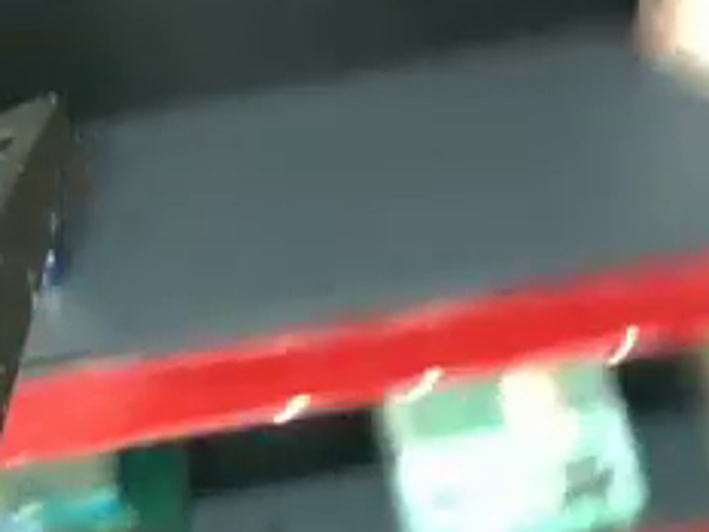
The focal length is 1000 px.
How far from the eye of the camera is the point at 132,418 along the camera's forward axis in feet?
1.564

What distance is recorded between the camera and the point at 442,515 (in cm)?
78.1

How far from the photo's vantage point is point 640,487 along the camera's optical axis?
809 millimetres

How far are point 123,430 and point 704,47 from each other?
332 mm

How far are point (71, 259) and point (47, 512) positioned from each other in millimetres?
288

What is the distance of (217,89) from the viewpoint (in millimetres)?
542

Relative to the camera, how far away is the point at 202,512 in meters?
0.864

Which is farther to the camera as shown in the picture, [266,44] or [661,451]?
[661,451]

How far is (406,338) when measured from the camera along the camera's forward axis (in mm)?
460

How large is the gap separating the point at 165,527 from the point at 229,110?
15.71 inches

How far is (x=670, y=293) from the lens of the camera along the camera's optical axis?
0.452 meters

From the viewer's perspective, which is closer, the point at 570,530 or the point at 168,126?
the point at 168,126

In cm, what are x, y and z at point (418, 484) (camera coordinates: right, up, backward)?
(4.9, -16.7, -78.6)

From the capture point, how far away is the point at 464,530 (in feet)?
2.555

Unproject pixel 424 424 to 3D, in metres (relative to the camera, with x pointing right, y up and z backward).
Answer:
(0.054, -0.122, -0.791)

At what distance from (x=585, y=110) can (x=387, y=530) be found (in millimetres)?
453

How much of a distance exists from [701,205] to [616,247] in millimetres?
46

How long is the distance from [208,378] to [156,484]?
0.345 metres

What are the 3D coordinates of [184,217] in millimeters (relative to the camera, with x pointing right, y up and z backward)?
(-84, 24, -495)

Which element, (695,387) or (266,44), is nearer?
(266,44)

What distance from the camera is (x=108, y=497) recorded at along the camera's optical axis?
69.2 centimetres
